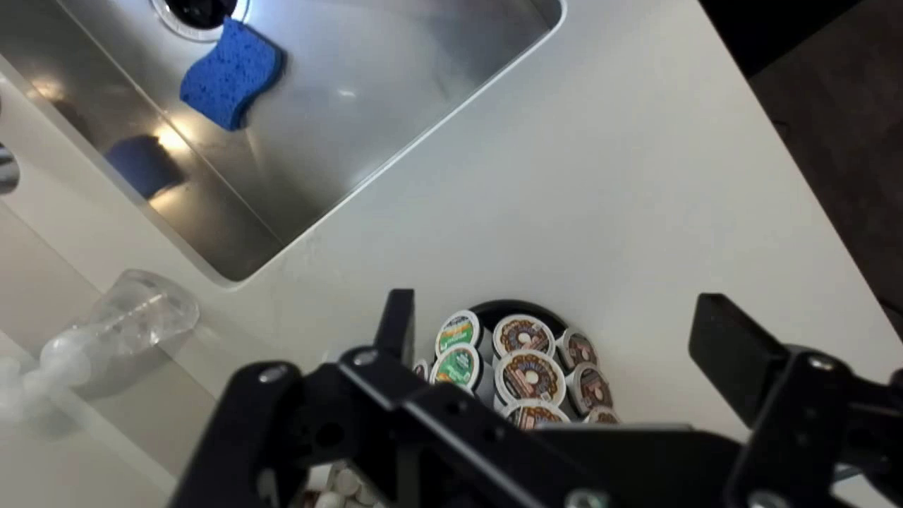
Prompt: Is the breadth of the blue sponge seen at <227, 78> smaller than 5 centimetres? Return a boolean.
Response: False

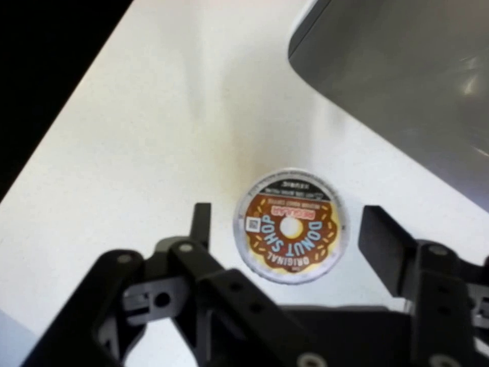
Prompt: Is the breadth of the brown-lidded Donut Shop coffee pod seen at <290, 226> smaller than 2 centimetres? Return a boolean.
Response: False

